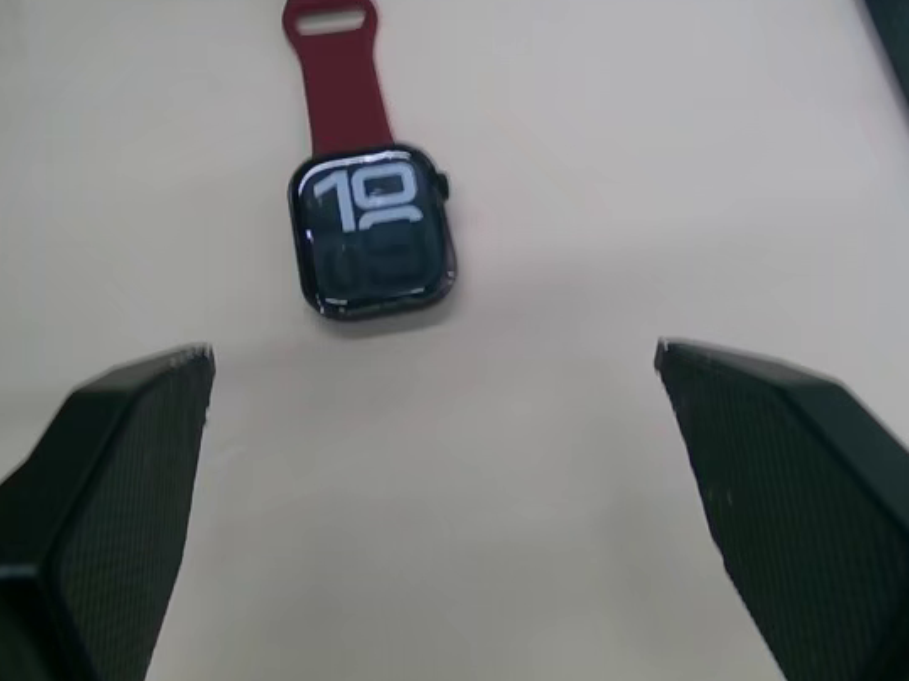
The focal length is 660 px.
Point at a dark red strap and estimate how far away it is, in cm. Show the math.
Location: (348, 120)
Edge pixels: (293, 45), (375, 35)
Span in the image = sqrt((375 - 293)**2 + (45 - 35)**2) = 83 px
Physical span ~ 2.2 cm
Depth = focal length * physical span / span in the image = 660 * 2.2 / 83 = 17.5 cm
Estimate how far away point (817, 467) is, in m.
0.066
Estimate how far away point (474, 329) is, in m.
0.138
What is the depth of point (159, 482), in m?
0.078
